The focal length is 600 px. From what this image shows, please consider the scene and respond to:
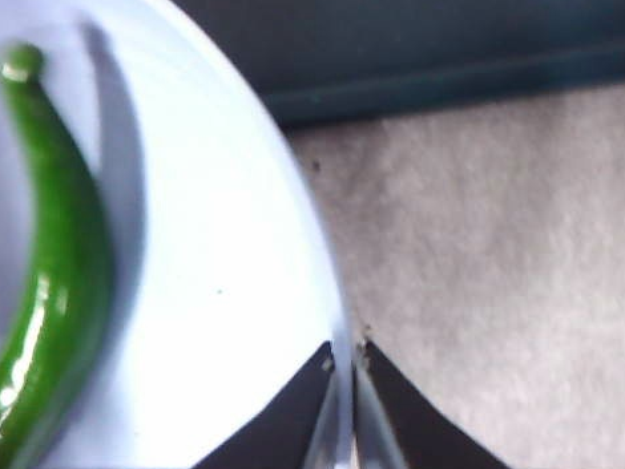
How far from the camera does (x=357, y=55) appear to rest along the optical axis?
22.1 centimetres

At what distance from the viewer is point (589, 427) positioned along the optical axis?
0.187 meters

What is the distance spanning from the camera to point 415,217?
215mm

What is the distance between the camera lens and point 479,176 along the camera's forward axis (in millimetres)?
203

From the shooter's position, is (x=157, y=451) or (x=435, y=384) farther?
(x=435, y=384)

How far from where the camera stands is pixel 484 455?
0.084m

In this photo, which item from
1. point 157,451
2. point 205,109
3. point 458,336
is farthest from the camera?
point 458,336

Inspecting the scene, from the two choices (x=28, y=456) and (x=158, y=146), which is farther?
(x=28, y=456)

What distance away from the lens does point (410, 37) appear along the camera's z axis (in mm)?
210

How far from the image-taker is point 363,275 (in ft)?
0.742

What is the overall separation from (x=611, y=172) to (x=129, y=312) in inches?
6.01

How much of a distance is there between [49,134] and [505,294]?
149 millimetres

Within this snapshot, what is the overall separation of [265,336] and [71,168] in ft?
0.244

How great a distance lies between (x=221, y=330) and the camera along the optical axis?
164 mm

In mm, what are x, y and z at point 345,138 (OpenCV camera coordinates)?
(12, -37, 228)

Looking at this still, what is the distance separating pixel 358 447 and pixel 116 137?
4.19 inches

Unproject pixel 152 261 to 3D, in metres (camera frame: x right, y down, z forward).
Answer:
(-0.046, 0.008, 0.174)

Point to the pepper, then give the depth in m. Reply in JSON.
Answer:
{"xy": [45, 310], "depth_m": 0.175}
